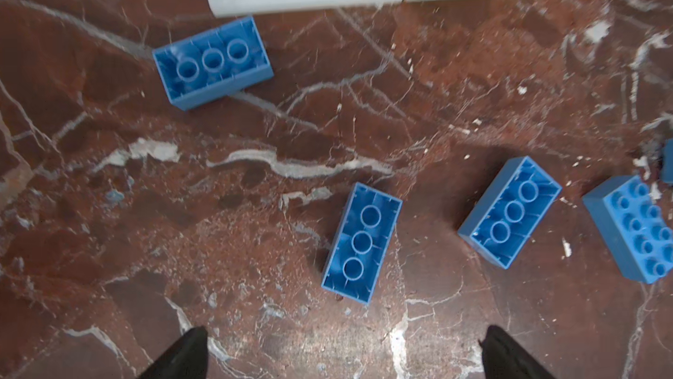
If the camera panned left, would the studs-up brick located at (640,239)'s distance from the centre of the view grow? yes
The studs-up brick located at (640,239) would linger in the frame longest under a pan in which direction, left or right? right
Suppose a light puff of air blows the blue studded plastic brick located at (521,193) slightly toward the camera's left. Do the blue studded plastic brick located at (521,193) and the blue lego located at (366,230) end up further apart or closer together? closer together
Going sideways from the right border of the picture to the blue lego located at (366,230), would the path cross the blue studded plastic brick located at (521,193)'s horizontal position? yes
